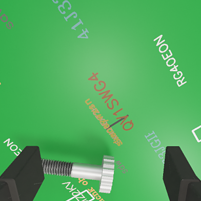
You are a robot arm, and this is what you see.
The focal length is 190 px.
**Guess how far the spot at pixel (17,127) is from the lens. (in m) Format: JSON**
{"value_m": 0.261}

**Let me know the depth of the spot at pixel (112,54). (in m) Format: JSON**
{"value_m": 0.227}

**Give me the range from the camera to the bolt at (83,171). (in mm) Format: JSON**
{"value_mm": 240}

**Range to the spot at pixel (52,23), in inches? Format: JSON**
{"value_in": 8.7}

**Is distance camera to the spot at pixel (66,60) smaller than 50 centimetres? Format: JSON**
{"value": true}

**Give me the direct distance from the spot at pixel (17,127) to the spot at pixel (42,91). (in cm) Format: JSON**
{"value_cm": 6.4}

